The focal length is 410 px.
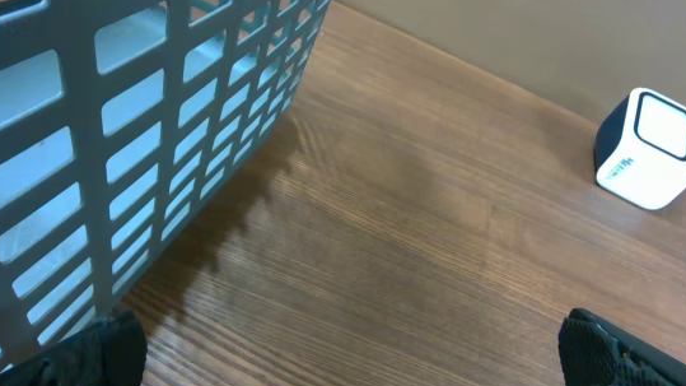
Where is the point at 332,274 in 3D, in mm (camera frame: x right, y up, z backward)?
(-7, -60, -305)

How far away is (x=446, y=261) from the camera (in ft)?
1.13

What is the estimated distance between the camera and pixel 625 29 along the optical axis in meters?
0.51

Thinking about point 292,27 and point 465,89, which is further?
point 465,89

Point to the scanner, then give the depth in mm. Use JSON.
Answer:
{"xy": [645, 150], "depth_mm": 446}

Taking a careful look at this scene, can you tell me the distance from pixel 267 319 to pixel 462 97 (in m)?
0.39

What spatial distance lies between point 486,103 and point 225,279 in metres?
0.41

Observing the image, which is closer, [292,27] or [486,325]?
[292,27]

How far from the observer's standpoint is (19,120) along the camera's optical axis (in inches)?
3.57

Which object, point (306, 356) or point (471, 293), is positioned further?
point (471, 293)

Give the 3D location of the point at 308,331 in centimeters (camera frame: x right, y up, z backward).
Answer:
(-2.2, -9.1, -27.3)

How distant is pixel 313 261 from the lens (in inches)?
12.16

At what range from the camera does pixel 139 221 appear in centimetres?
18.6

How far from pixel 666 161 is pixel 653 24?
188 mm

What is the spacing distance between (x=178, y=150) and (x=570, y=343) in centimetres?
17.7

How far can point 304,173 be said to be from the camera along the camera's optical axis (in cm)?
36.5

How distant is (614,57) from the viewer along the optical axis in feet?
1.77

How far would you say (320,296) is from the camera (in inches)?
11.50
